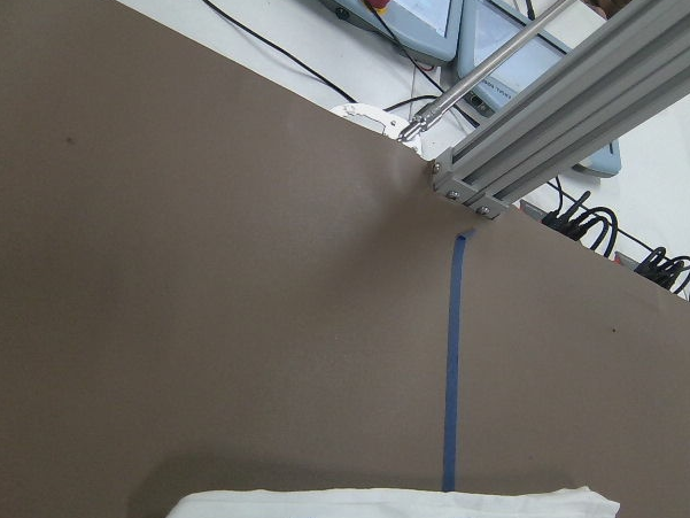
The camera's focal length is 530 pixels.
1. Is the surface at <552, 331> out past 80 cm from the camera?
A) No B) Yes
A
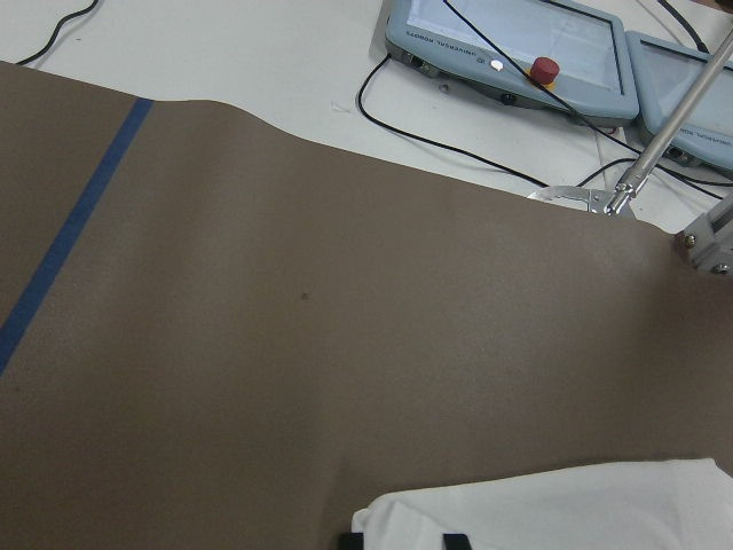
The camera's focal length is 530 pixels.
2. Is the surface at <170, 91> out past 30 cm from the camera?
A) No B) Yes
B
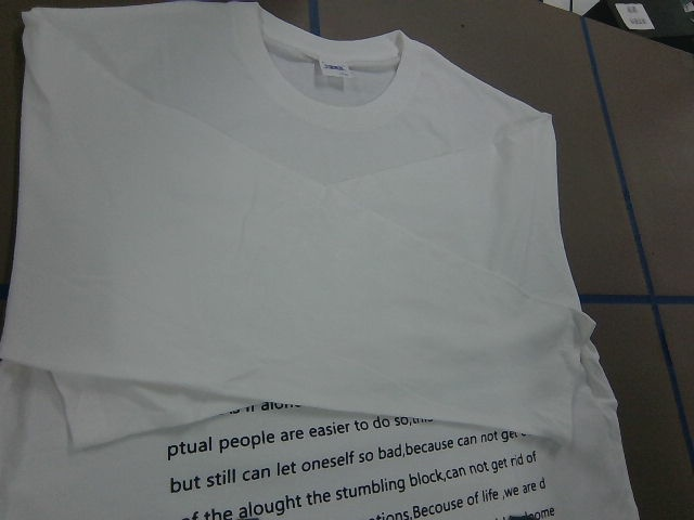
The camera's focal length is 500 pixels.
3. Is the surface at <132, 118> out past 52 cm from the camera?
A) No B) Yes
A
